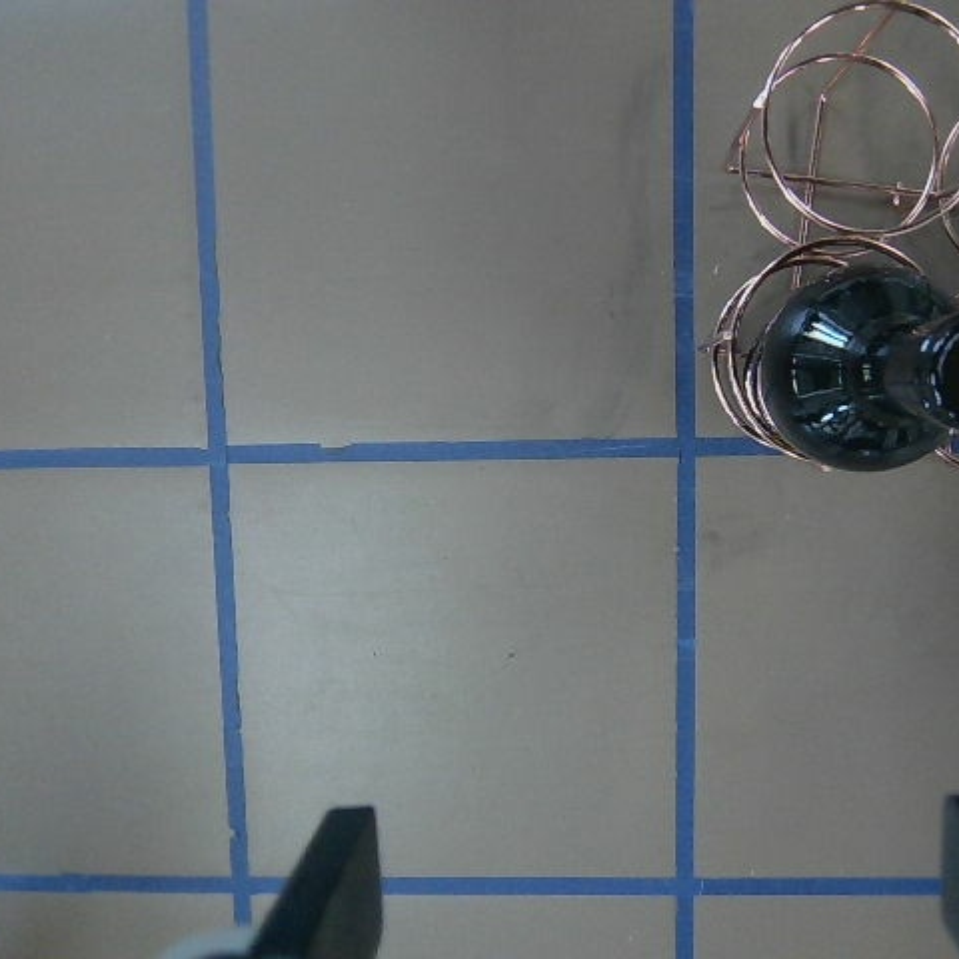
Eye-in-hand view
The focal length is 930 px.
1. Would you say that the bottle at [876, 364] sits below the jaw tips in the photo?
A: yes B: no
B: no
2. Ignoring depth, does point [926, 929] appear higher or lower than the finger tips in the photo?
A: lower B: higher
A: lower
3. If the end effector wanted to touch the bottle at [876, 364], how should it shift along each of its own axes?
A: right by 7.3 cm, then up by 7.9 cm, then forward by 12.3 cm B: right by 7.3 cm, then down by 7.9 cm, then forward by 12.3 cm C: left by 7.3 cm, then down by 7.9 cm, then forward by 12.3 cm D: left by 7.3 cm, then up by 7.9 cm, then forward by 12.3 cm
A: right by 7.3 cm, then up by 7.9 cm, then forward by 12.3 cm
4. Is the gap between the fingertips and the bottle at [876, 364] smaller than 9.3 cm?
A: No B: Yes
A: No
